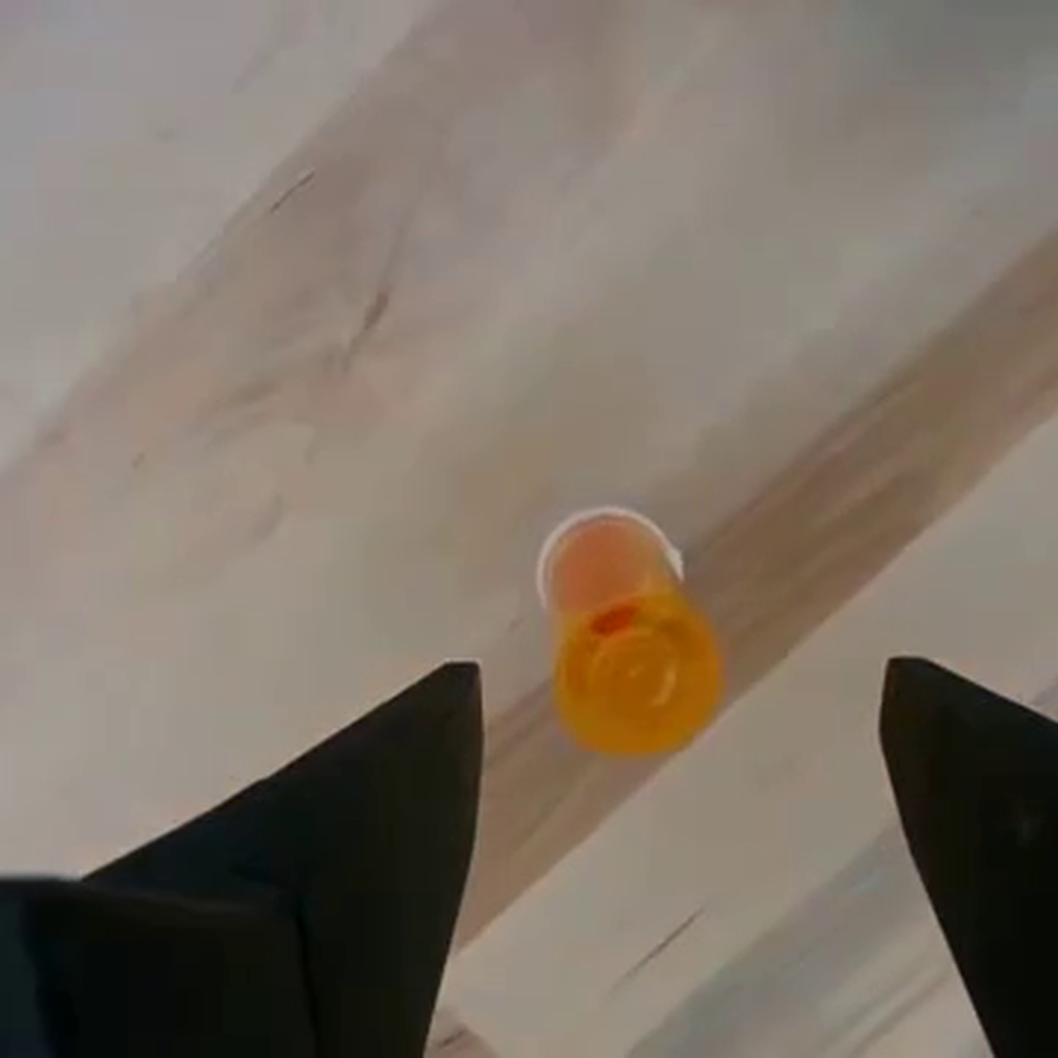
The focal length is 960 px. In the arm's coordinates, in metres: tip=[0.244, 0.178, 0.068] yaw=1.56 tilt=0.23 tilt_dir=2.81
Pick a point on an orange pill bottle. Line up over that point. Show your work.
Orange pill bottle: pixel (630, 653)
Going straight down, the gripper lands at: (673, 666)
Offset right in the picture: about -0.005 m
Offset up in the picture: about 0.002 m
Picture right, in the arm's axes = (cos(yaw), sin(yaw)) = (cos(1.56), sin(1.56)) = (0.011, 1.000)
Picture up, in the arm's axes = (-sin(yaw), cos(yaw)) = (-1.000, 0.011)
Move = offset right * picture right + offset up * picture up = -0.005 * (0.011, 1.000) + 0.002 * (-1.000, 0.011) = (-0.002, -0.005) m
New position = tip + move = (0.244, 0.178) + (-0.002, -0.005) = (0.242, 0.173) m
Length of the move = sqrt((-0.002)^2 + (-0.005)^2) = 0.005 m
Lined up already (within 0.02 m)? 0.005 < 0.02, so yes
